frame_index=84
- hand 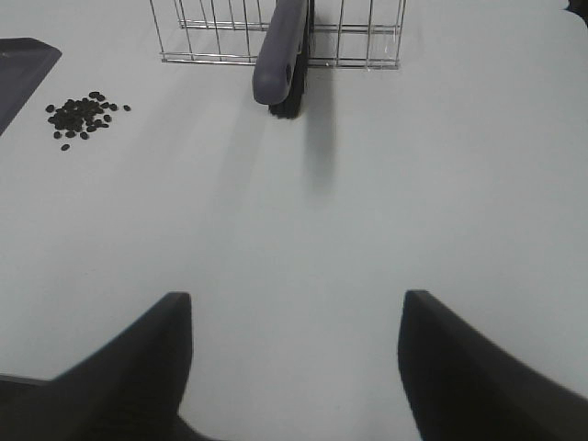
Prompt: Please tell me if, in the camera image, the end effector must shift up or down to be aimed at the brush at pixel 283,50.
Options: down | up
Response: up

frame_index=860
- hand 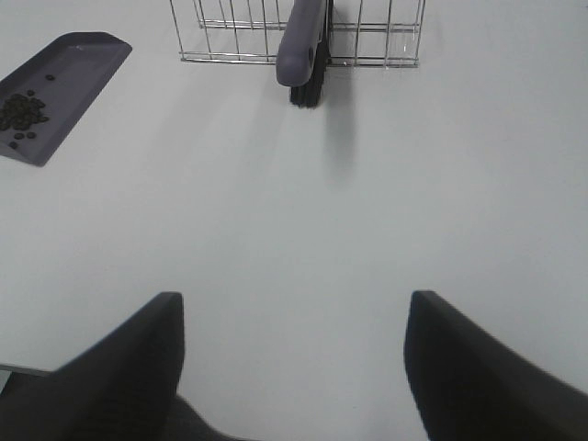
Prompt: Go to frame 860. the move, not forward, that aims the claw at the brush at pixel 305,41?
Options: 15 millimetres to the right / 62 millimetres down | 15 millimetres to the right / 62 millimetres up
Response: 15 millimetres to the right / 62 millimetres up

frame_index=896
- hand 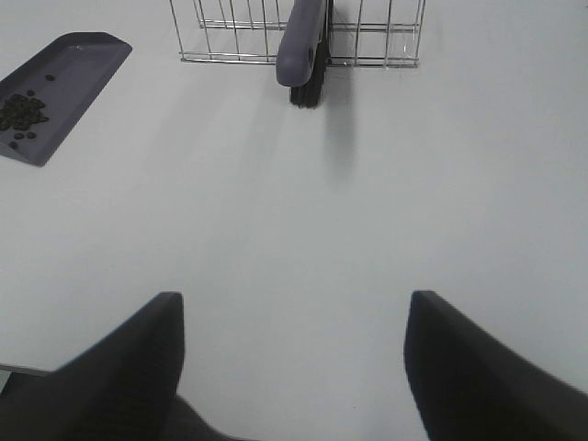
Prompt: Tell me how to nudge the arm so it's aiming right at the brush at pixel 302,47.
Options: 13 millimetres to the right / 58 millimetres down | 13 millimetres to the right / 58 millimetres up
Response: 13 millimetres to the right / 58 millimetres up

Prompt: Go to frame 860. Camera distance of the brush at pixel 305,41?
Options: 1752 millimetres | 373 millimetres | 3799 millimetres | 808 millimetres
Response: 373 millimetres

